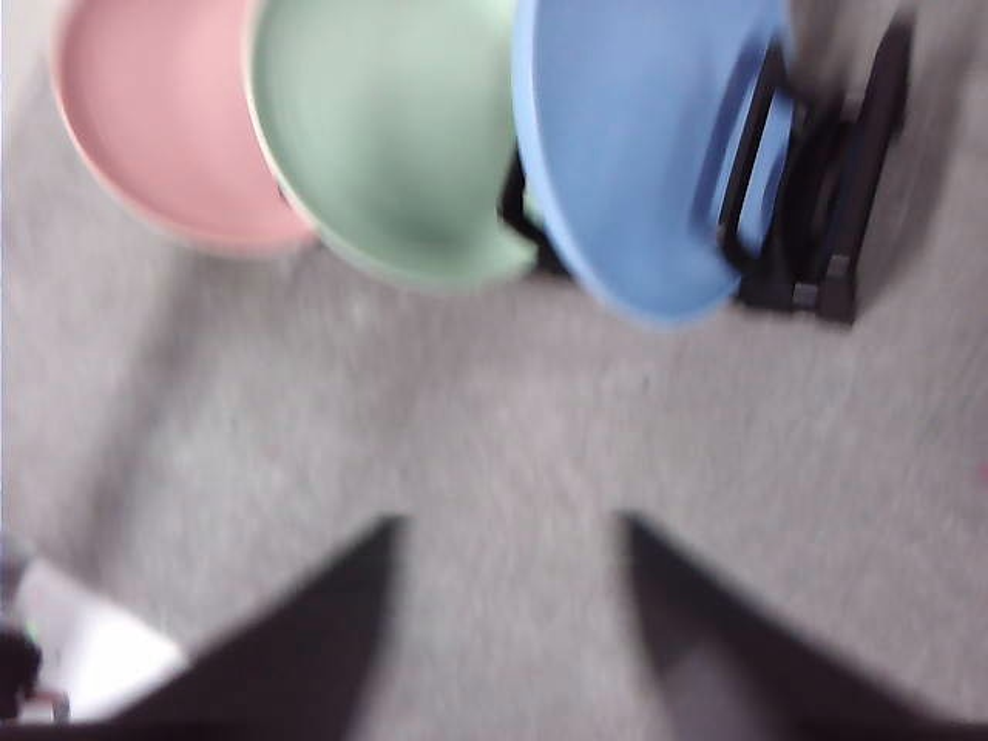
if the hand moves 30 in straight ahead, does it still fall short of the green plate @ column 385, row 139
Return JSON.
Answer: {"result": false}
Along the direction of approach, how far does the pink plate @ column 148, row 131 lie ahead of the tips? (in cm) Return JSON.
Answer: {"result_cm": 37.0}
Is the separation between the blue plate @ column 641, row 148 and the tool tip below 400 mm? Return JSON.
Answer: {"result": true}
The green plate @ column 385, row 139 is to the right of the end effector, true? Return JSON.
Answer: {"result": false}
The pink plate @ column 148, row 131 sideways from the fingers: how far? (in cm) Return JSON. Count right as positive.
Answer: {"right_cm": -22.9}
